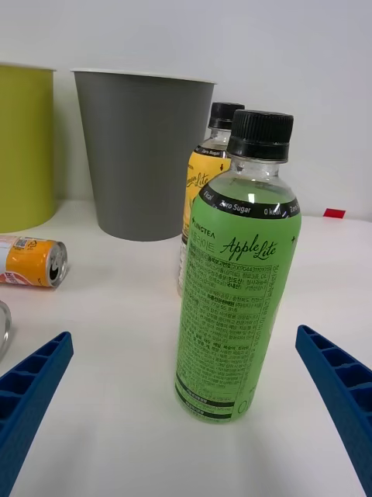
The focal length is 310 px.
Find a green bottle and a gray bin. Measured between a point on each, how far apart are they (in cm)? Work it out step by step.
Green bottle: at (243, 237), depth ≈ 14.9 cm
Gray bin: at (139, 145), depth ≈ 39.5 cm
Offset across the image ≈ 15.6 cm
Depth offset = 39.5 - 14.9 = 24.6 cm
Total distance = sqrt(offset across the image^2 + depth offset^2) = sqrt(15.6^2 + 24.6^2) = 29.1 cm
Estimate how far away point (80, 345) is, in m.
0.274
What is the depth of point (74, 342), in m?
0.279
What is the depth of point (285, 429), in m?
0.220
